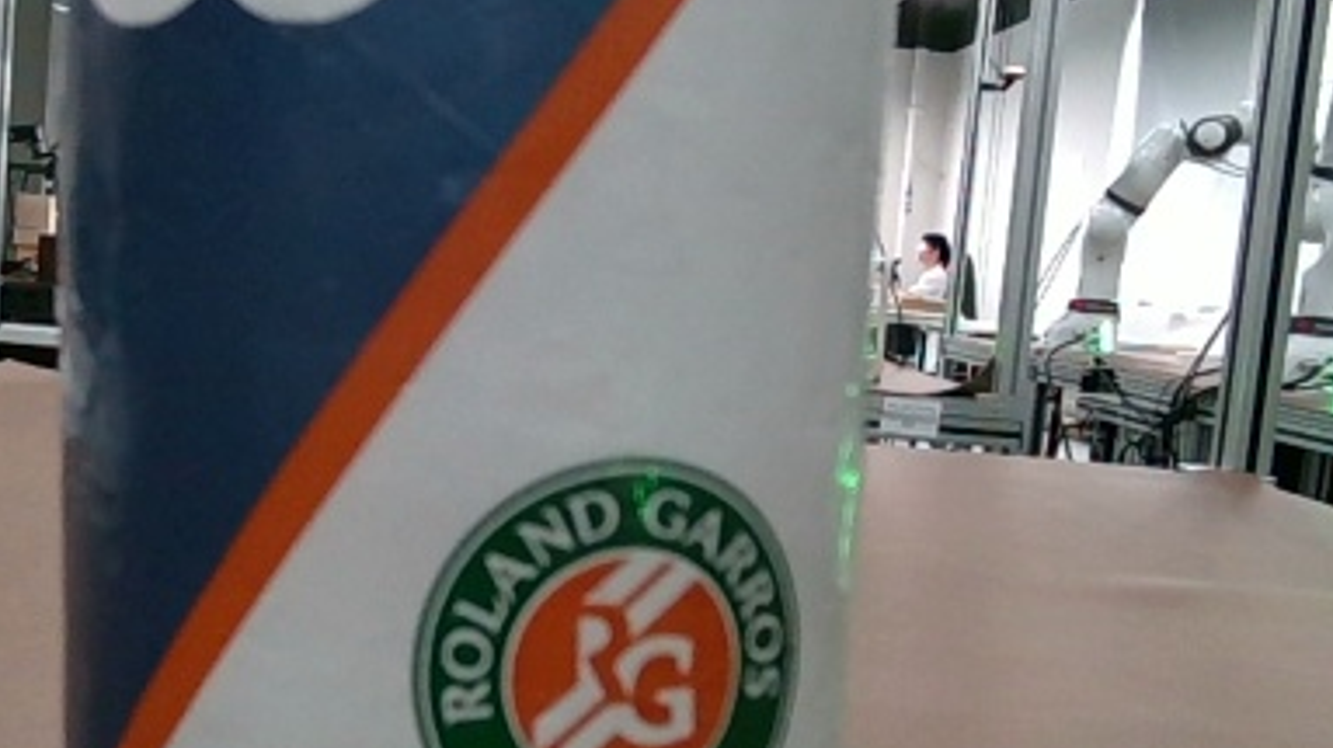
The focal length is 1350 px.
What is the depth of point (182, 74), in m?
0.09
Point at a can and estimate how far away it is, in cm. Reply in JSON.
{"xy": [468, 356], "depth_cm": 8.5}
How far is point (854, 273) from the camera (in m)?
0.10
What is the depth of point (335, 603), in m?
0.09
